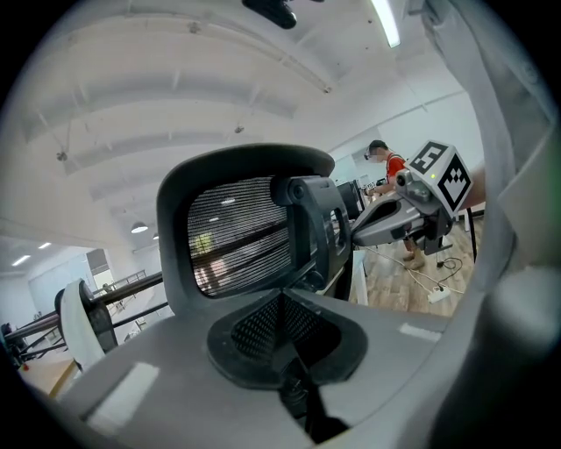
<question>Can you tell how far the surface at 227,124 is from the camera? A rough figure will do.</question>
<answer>Approx. 259 centimetres.</answer>
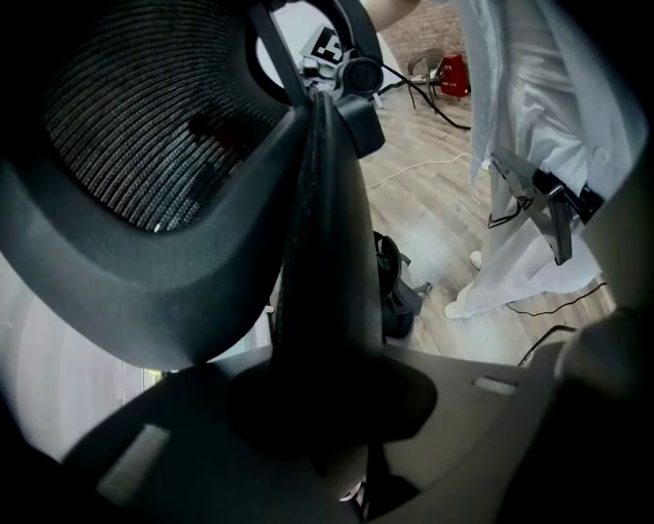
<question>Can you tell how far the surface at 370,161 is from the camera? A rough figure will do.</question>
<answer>Approx. 154 centimetres.</answer>
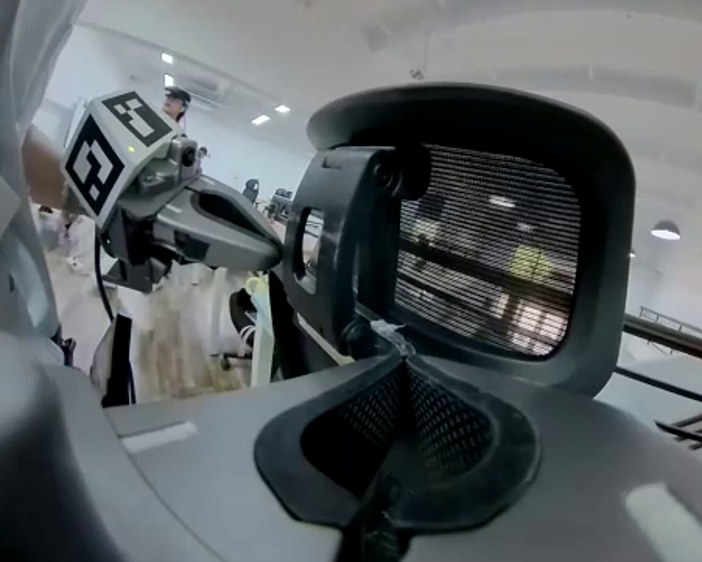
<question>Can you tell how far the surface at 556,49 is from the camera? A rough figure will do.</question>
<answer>Approx. 122 centimetres.</answer>
